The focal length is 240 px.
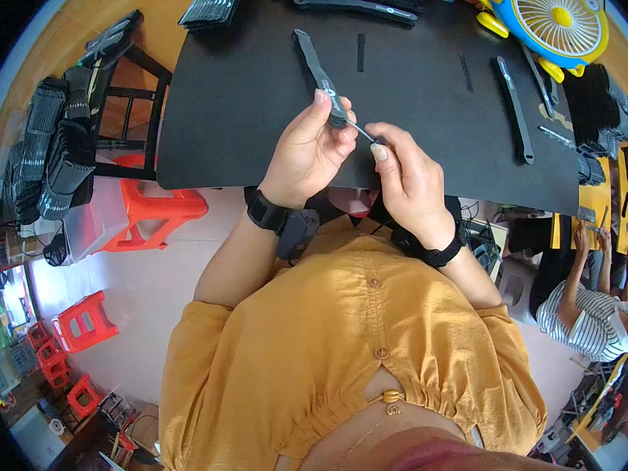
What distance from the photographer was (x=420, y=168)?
0.219 meters

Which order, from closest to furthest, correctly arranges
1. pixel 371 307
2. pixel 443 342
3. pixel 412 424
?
pixel 412 424 → pixel 443 342 → pixel 371 307

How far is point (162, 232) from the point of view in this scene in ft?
3.100

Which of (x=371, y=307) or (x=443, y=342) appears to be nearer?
(x=443, y=342)

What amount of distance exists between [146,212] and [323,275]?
2.876ft

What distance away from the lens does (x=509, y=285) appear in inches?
33.00

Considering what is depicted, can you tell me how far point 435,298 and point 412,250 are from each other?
0.329ft

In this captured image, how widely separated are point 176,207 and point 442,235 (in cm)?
98.2

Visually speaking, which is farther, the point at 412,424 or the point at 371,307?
the point at 371,307

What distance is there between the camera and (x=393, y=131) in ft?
0.706

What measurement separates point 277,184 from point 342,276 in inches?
4.81

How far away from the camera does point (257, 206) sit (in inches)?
10.75

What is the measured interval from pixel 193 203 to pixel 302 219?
879 millimetres

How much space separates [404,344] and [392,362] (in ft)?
0.066

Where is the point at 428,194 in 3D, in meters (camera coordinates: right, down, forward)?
(0.120, -0.044, 0.230)

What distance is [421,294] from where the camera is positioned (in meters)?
0.225

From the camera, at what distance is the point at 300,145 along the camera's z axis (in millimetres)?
237

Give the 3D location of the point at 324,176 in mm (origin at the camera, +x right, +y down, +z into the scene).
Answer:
(12, -70, 278)

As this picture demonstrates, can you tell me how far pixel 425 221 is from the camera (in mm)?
249

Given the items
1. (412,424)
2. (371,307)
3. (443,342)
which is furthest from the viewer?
(371,307)

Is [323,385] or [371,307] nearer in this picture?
[323,385]

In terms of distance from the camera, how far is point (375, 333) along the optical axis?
211 millimetres

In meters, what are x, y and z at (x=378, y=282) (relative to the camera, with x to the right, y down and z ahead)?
(0.068, 0.050, 0.248)
